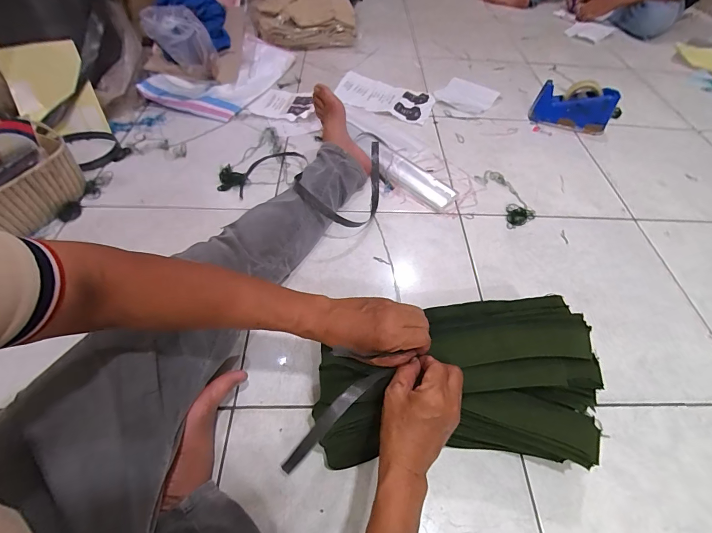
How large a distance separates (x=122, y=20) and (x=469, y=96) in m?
0.982

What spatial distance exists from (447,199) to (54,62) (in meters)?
0.977

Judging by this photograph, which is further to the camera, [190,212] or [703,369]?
[190,212]

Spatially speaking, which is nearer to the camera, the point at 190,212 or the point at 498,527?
the point at 498,527

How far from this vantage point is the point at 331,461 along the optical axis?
16.67 inches

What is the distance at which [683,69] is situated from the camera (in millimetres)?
1218

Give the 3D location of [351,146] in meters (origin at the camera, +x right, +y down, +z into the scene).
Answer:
(-0.009, -0.281, 0.804)

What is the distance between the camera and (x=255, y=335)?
558mm

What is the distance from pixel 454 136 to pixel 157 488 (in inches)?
36.82

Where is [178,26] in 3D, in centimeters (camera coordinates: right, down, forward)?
(-43.6, -59.1, 85.8)

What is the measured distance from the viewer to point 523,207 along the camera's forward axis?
75.1cm

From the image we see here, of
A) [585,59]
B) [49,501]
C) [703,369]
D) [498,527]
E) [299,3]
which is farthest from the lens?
[585,59]

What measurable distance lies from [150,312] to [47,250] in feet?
0.297

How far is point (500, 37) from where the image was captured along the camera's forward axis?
1303 mm

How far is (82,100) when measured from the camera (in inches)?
34.07

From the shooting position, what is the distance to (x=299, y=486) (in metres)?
0.435

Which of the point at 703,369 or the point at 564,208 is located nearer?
the point at 703,369

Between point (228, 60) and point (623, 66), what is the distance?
1.365 m

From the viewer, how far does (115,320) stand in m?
0.324

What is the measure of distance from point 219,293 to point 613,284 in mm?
695

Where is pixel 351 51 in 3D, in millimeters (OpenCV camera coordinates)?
(-13, -753, 1202)

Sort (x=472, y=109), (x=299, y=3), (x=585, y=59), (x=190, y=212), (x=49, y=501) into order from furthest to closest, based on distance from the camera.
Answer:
(x=585, y=59) > (x=299, y=3) > (x=472, y=109) > (x=190, y=212) > (x=49, y=501)

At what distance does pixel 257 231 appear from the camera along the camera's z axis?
0.587 meters
